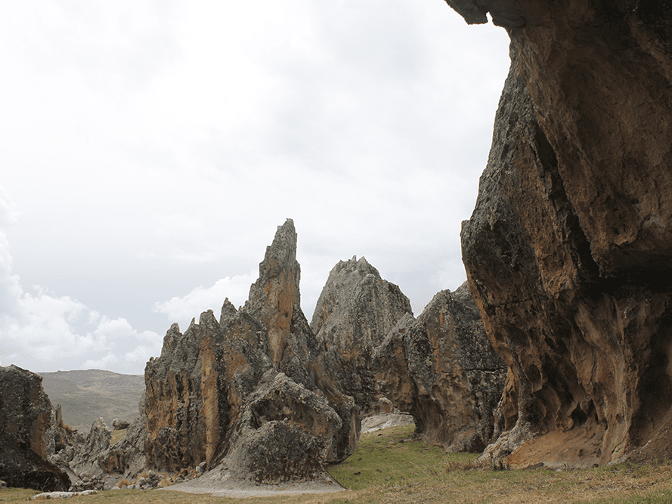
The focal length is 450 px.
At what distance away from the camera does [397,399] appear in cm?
4439

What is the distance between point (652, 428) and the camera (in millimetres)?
14849

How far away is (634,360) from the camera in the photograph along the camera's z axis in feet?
50.0

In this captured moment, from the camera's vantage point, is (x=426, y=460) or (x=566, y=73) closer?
(x=566, y=73)

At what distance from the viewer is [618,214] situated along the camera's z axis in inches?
509

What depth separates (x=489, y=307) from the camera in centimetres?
2384

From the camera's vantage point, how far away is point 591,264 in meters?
15.5

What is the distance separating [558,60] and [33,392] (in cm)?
3515

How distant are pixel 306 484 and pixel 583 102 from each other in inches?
937

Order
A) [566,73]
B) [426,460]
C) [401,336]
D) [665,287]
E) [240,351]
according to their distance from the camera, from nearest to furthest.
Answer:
[566,73] < [665,287] < [426,460] < [240,351] < [401,336]

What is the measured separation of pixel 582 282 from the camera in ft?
53.1

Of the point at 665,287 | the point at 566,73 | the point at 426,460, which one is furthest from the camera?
the point at 426,460

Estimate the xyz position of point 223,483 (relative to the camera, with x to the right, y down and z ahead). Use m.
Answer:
(-6.63, 13.60, 26.25)

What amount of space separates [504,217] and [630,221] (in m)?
7.13

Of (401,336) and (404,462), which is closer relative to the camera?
(404,462)

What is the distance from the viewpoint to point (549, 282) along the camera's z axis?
17792 millimetres

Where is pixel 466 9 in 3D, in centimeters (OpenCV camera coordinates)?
(328, -609, 1120)

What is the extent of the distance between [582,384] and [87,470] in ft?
175

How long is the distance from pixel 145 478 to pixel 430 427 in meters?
24.8

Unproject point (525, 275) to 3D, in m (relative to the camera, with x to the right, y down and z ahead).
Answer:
(8.59, 1.07, 20.20)

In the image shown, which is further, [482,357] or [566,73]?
[482,357]

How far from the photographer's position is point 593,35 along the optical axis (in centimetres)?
1089

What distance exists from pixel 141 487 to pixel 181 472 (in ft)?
10.7
